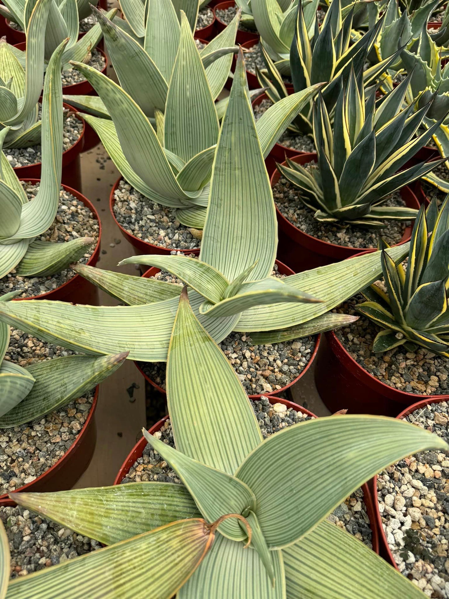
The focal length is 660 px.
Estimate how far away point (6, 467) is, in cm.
55.0
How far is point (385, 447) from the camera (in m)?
0.404
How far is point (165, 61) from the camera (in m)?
0.757
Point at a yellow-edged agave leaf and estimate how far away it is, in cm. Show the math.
Pixel: (239, 193)
Opposite edges: (239, 52), (239, 272)
Apparent span = 272 - 52 = 220 px
Actual span ≈ 19.0 cm
Distance = focal length · actual span / apparent span = 660 · 19.0 / 220 = 57.0 cm
